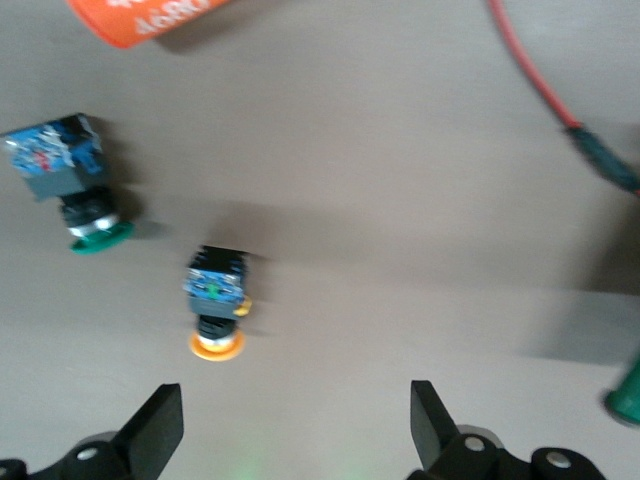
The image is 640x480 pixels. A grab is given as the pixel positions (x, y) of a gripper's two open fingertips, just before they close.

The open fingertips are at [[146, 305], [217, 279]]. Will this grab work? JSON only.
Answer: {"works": false, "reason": "finger_hits_object"}

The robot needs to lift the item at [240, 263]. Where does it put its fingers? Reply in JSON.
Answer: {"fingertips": [[180, 271], [263, 281]]}

